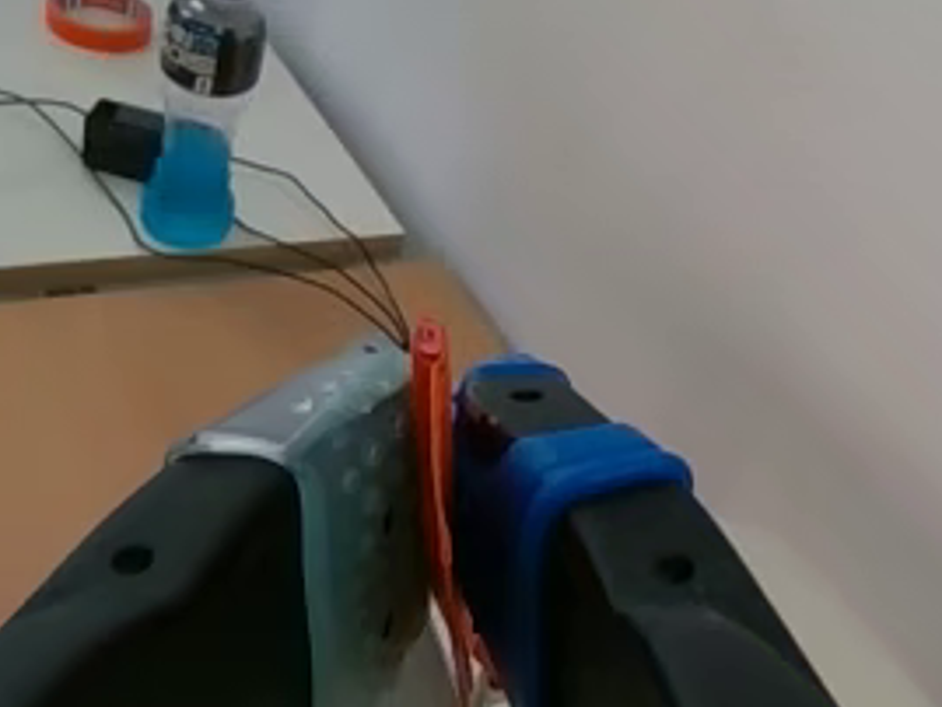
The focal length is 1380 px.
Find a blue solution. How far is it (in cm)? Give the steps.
Position in the image: (187, 208)
Endpoints: (187, 124), (187, 246)
Apparent size = 246 - 124 = 122 px
True size ≈ 9.2 cm
Distance from the camera = focal length · true size / apparent size = 1380 · 9.2 / 122 = 104.1 cm
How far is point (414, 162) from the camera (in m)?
1.16
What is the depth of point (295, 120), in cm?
122.2
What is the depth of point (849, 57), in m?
0.76
